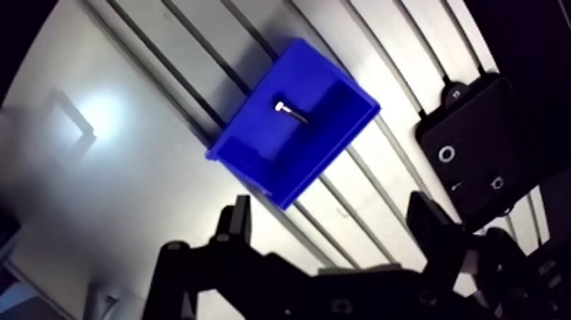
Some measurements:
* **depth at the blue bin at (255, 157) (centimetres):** 39.6
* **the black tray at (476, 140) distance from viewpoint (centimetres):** 37.0
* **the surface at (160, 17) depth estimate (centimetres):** 33.2
